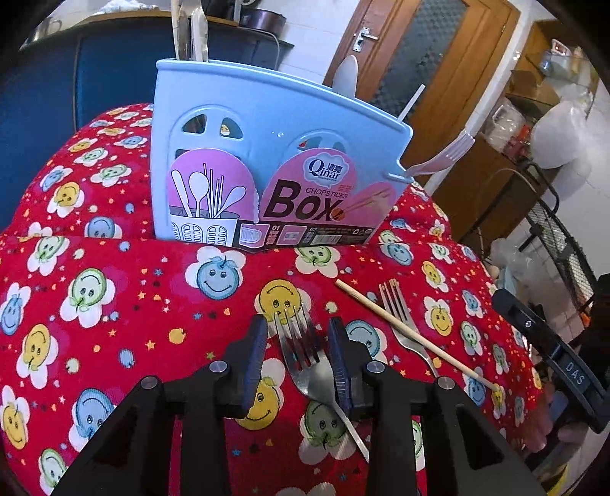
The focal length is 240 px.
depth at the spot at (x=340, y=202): 155 millimetres
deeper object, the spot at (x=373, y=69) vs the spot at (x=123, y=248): the spot at (x=373, y=69)
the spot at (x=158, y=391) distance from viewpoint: 60 millimetres
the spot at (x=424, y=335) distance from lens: 156 millimetres
